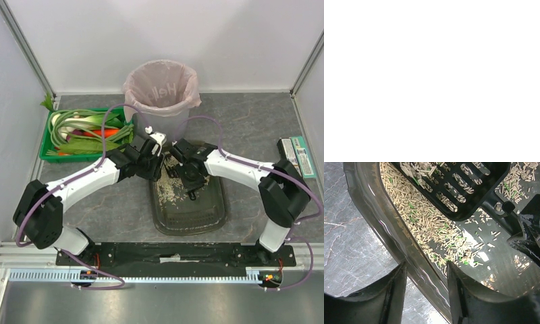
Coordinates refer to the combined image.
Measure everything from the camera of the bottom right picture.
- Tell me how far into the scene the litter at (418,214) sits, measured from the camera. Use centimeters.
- 21.4 cm
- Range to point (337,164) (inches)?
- 7.4 in
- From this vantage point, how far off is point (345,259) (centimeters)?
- 21.7 cm
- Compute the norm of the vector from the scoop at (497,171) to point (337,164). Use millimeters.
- 199 mm
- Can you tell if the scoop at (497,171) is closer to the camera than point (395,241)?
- no
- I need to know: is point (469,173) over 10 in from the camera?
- no
